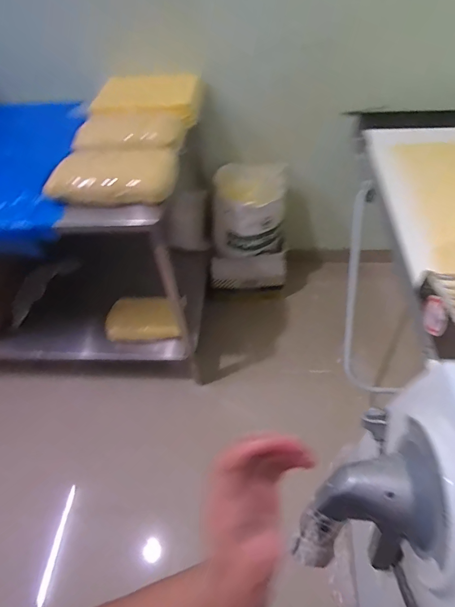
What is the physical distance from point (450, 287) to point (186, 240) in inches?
54.71

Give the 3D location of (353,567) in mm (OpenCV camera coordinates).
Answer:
(413, 866, 1160)

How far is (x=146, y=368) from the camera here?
1.693 metres

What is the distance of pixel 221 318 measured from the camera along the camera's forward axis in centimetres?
177.9

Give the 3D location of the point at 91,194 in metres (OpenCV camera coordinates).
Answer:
(-0.363, -0.291, 0.943)

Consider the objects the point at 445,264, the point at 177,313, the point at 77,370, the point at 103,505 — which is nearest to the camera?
the point at 445,264

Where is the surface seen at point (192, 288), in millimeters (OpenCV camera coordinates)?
(-171, -71, 1713)

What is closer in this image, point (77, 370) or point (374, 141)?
point (374, 141)

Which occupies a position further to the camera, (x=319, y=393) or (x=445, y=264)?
(x=319, y=393)

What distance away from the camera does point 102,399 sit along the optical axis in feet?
5.965

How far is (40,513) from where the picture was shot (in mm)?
1914

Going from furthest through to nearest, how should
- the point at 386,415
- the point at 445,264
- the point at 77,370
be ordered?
the point at 77,370, the point at 445,264, the point at 386,415

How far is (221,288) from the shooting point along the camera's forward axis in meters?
1.770

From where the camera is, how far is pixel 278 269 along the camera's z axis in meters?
1.812

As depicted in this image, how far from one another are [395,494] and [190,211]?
162.9 centimetres

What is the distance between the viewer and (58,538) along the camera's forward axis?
6.105 ft

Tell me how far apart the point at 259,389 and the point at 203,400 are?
282mm

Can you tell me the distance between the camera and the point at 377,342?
172.9cm

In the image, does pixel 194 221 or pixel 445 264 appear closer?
pixel 445 264

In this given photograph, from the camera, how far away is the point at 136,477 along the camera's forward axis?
1942mm

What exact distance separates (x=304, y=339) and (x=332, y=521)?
4.921 feet

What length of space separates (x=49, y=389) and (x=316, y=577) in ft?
4.639

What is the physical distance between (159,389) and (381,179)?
4.372 ft
